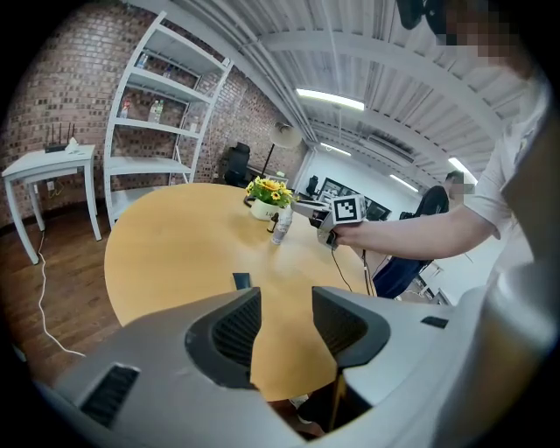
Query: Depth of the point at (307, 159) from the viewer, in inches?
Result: 225.6 inches.
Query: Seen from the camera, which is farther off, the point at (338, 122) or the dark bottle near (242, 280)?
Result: The point at (338, 122).
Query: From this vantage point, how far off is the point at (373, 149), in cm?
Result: 325.8 centimetres.
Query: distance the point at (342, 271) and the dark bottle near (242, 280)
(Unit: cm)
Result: 37.5 centimetres.
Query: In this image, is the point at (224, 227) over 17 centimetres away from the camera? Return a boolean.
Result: True
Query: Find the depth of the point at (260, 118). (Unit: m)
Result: 2.582 metres.
